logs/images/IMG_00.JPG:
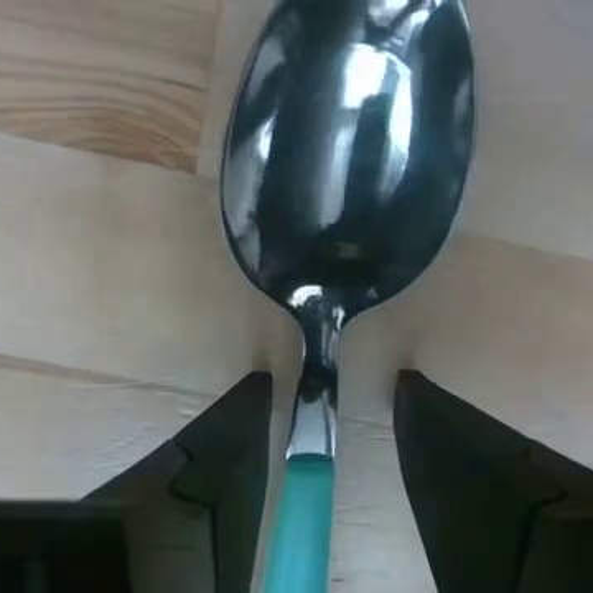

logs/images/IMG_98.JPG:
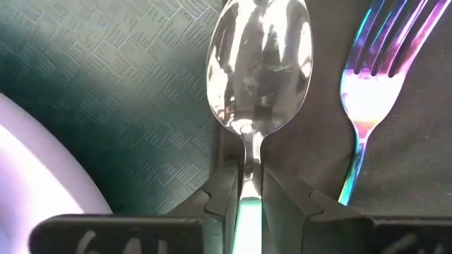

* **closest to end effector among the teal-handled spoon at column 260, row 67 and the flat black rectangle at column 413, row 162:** teal-handled spoon
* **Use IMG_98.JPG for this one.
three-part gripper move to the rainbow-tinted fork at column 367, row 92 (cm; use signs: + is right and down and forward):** (4.7, -3.6, -0.3)
